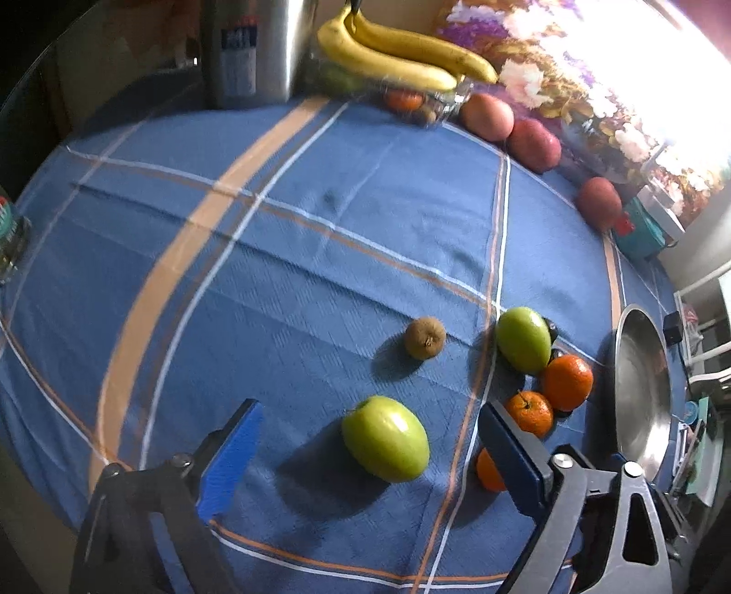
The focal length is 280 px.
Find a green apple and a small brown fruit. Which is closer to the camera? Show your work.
Green apple: at (384, 436), depth ≈ 12.5 cm
Small brown fruit: at (425, 337), depth ≈ 16.0 cm
Comparison: 12.5 < 16.0
Closer: green apple
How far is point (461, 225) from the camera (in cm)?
22.3
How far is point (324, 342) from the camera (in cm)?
16.6
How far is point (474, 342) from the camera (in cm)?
19.0
